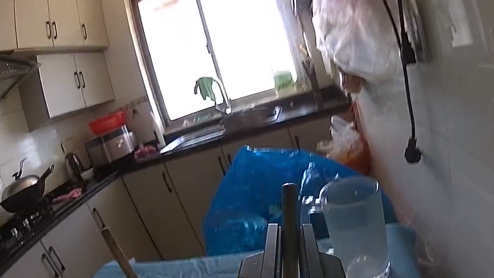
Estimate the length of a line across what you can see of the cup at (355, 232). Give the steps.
Physical span: about 7.4 cm
Edges: (329, 236), (385, 229)
Span in the image = sqrt((385 - 329)^2 + (236 - 229)^2) = 56 px
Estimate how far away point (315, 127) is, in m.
1.37
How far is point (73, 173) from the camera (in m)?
1.49
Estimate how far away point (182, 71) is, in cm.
193.5
